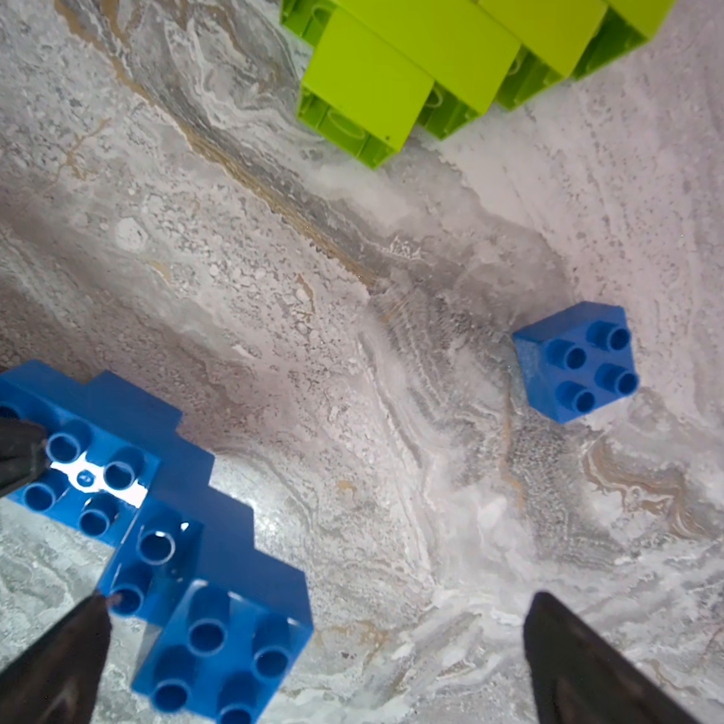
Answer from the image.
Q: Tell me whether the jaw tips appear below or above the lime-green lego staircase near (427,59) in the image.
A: Below.
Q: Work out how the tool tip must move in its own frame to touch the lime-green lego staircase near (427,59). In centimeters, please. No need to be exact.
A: Right: 3 cm, up: 11 cm, forward: 7 cm.
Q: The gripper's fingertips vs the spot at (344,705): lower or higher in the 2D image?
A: Higher.
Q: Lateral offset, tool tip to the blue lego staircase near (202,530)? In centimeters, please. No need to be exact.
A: Left: 3 cm.
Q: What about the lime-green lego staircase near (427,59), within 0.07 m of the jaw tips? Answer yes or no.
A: No.
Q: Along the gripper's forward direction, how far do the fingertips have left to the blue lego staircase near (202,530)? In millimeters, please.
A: 18 mm.
